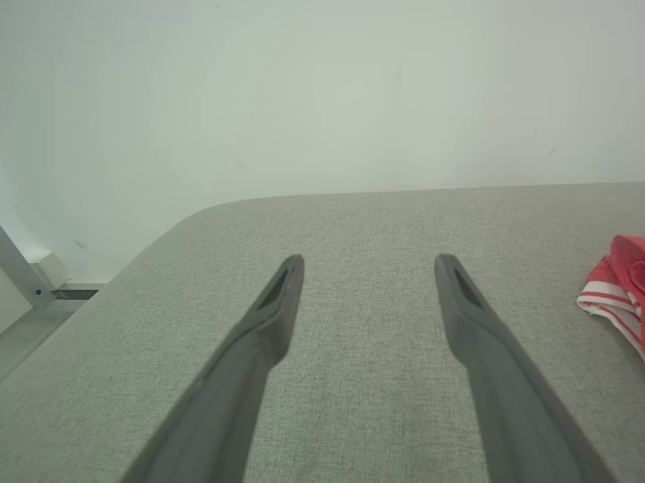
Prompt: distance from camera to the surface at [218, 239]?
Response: about 414 mm

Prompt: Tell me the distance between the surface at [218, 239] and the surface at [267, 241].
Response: about 72 mm

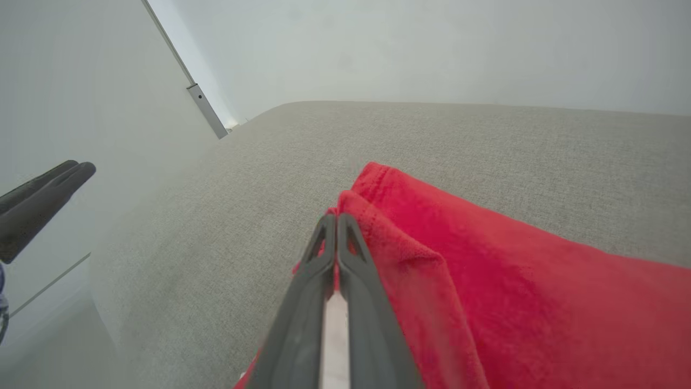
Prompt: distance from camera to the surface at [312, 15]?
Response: about 614 mm

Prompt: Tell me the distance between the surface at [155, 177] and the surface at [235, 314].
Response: about 1087 mm

